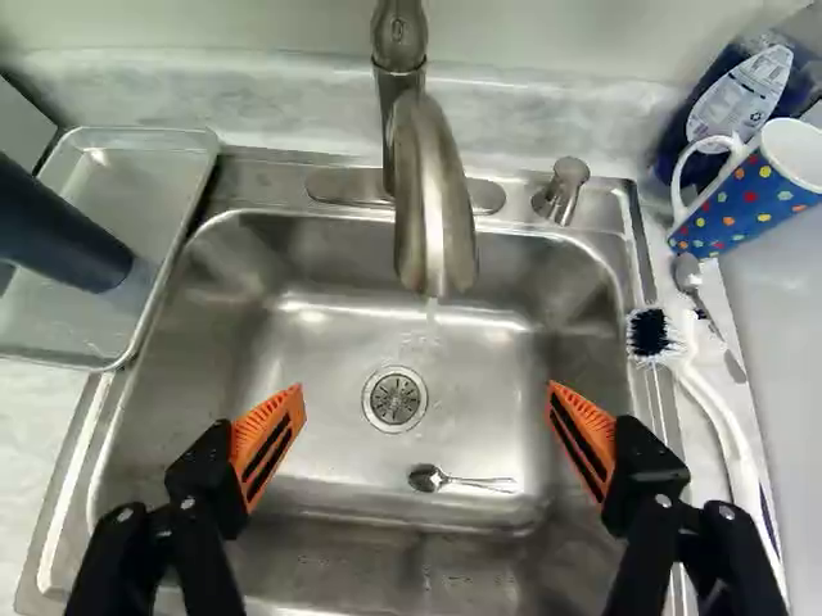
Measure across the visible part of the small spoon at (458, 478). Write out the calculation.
Actual size ≈ 16.6 cm
Edges: (407, 477), (514, 480)
Size in the image = √((514 - 407)² + (480 - 477)²) = 107 px
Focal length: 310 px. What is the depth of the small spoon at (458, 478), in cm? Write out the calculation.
Distance from the camera = focal length · actual size / size in the image = 310 · 16.6 / 107 = 48.1 cm
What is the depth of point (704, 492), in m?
0.295
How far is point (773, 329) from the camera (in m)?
0.328
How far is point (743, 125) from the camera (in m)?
0.295
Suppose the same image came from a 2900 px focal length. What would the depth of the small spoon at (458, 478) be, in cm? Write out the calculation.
Distance from the camera = focal length · actual size / size in the image = 2900 · 16.6 / 107 = 449.9 cm
